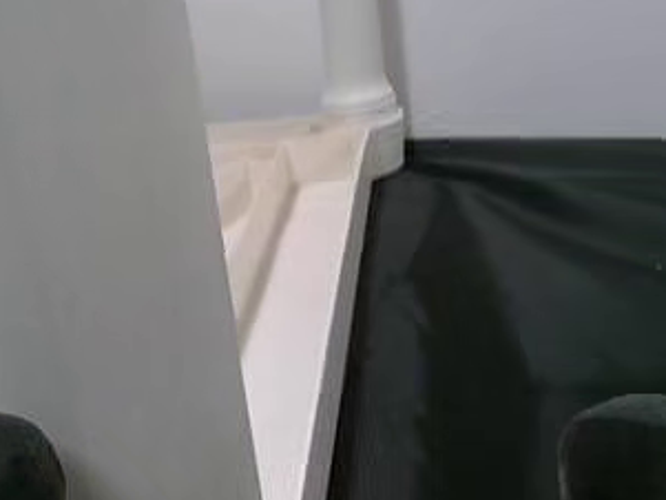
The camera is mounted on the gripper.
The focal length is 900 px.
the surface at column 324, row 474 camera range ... 12 in
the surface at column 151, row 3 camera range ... 4 in
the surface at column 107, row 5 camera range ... 3 in
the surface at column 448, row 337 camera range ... 16 in
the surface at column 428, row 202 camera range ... 22 in
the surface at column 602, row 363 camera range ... 15 in
